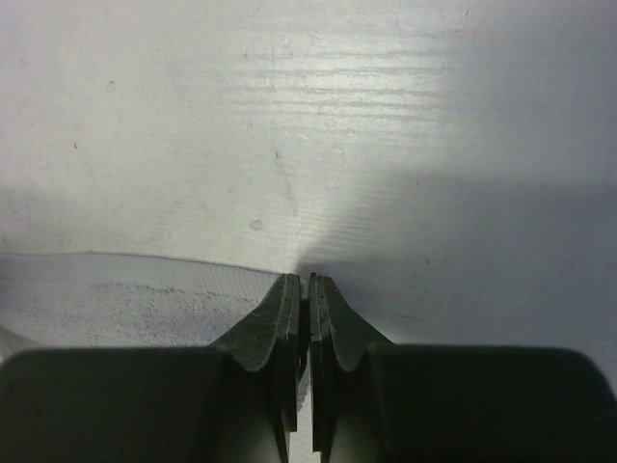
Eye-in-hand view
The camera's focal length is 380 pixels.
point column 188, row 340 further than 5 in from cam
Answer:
Yes.
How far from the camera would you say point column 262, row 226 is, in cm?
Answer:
15.4 cm.
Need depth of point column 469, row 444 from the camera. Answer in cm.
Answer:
2.7 cm.
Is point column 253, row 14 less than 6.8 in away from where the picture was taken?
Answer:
Yes.
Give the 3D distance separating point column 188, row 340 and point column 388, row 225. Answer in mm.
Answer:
123 mm.
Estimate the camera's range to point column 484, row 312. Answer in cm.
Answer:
13.1 cm.
